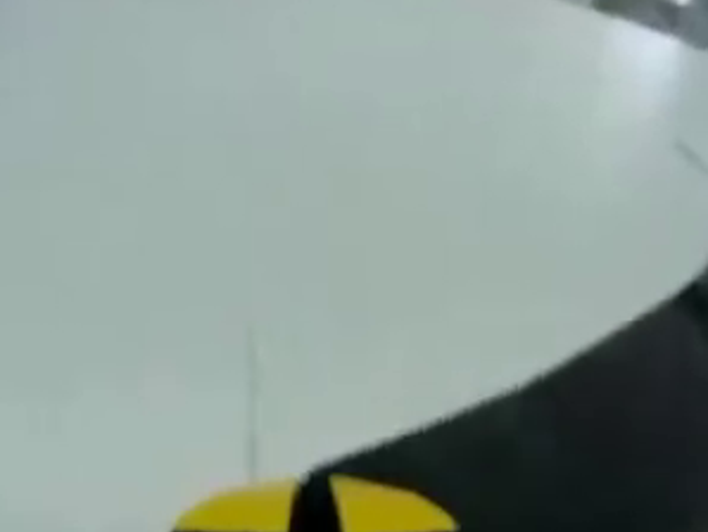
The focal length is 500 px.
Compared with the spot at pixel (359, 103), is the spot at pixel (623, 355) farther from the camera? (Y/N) N
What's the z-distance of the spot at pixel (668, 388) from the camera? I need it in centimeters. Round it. 23 centimeters
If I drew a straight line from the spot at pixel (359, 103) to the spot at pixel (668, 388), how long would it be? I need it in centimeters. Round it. 29 centimeters
